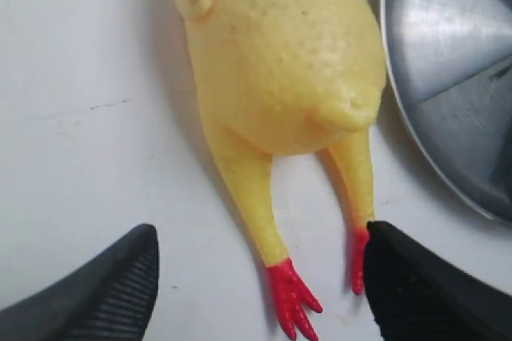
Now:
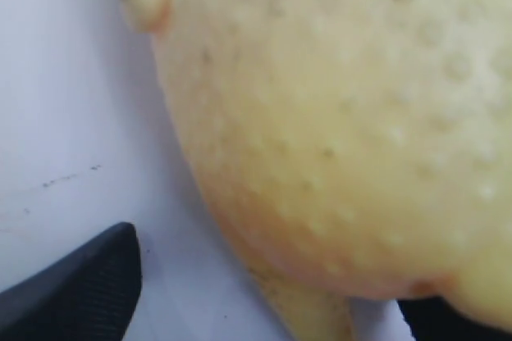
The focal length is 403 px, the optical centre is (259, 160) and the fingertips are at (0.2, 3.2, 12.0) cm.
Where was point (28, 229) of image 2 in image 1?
[76, 134]
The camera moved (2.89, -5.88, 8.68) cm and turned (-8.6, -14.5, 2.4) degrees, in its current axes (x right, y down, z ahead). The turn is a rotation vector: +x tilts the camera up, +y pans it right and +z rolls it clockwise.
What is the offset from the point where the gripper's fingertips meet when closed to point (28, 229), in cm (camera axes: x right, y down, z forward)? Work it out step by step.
In image 1: (76, 134)
Lens distortion: small
Corrected for the turn = (76, 134) rotated by (8.6, 14.5, -2.4) degrees = (184, 82)
Disparity in x = 184 - 28 = 156 px
Pixels from centre = 184 - 259 = -75 px
Depth = (focal length · move right - pixels from centre · move ahead) / disparity = (403 · 2.89 - (-75) · 8.68) / 156 = (1164.67 - (-651)) / 156 = 1815.67 / 156 = 11.6 cm
Right of the camera = (x - centre x) · depth / focal length = (28 - 259) · 11.6 / 403 = -6.6 cm
Down from the camera = (y - centre y) · depth / focal length = (229 - 160) · 11.6 / 403 = 2.0 cm
From the fingertips = (right, down, depth) - fingertips = (-6.6, 2.0, 11.6) - (0.2, 3.2, 12.0) = (-6.8, -1.2, -0.4) cm
Between the fingers? no
